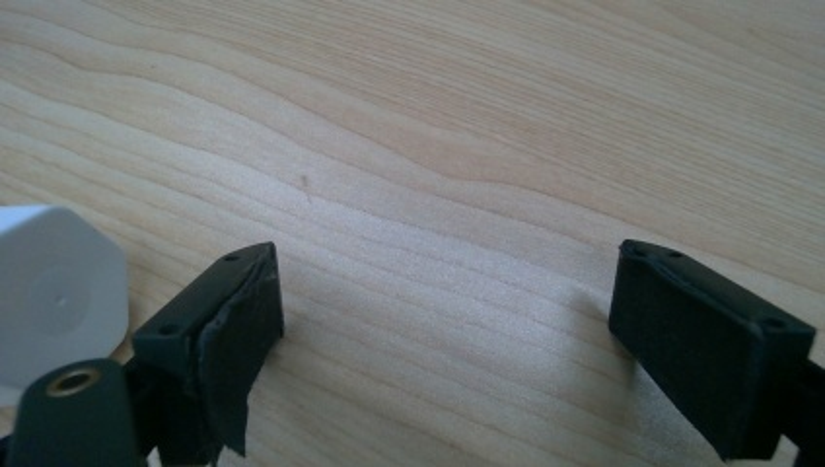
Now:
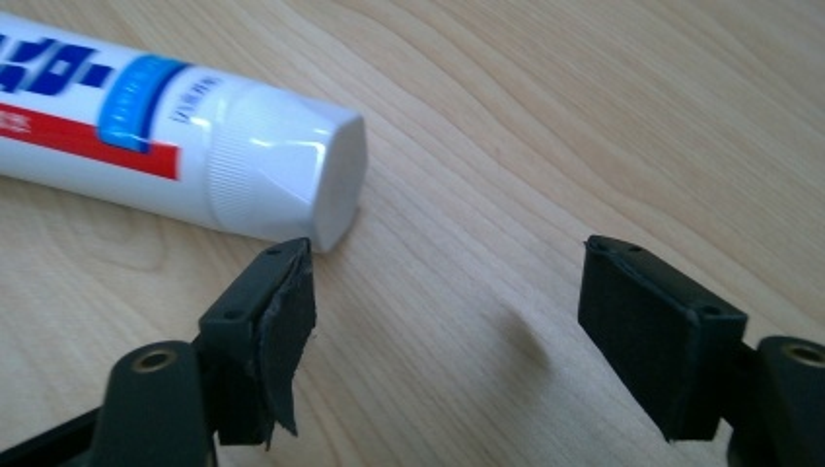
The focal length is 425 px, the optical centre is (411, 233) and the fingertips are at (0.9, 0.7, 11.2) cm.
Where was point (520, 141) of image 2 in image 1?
[330, 159]
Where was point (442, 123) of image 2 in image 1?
[235, 168]
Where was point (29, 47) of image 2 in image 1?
out of view
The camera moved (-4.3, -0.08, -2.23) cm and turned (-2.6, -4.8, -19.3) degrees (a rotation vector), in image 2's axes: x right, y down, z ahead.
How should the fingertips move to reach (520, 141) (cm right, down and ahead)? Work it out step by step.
In image 1: (330, 159)
Lens distortion: small
Without the rotation = (330, 159) rotated by (2.6, 4.8, 19.3) degrees = (397, 123)
Disparity in x = 397 - 520 = -123 px
Pixels from centre = 397 - 411 = -14 px
Depth = (focal length × move right - pixels from centre × move ahead) / disparity = (425 × (-4.3) - (-14) × (-2.23)) / (-123) = (-1827.5 - 31.22) / (-123) = -1858.72 / (-123) = 15.1 cm
Right of the camera = (x - centre x) × depth / focal length = (520 - 411) × 15.1 / 425 = 3.9 cm
Down from the camera = (y - centre y) × depth / focal length = (141 - 233) × 15.1 / 425 = -3.3 cm
Offset = (right, down, depth) - fingertips = (3.9, -3.3, 15.1) - (0.9, 0.7, 11.2) = (3.0, -4.0, 3.9) cm
Between the fingers? no
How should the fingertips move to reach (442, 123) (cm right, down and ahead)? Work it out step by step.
In image 1: (235, 168)
Lens distortion: small
Without the rotation = (235, 168) rotated by (2.6, 4.8, 19.3) degrees = (307, 103)
Disparity in x = 307 - 442 = -135 px
Pixels from centre = 307 - 411 = -104 px
Depth = (focal length × move right - pixels from centre × move ahead) / disparity = (425 × (-4.3) - (-104) × (-2.23)) / (-135) = (-1827.5 - 231.92) / (-135) = -2059.42 / (-135) = 15.3 cm
Right of the camera = (x - centre x) × depth / focal length = (442 - 411) × 15.3 / 425 = 1.1 cm
Down from the camera = (y - centre y) × depth / focal length = (123 - 233) × 15.3 / 425 = -4.0 cm
Offset = (right, down, depth) - fingertips = (1.1, -4.0, 15.3) - (0.9, 0.7, 11.2) = (0.2, -4.7, 4.1) cm
Between the fingers? no
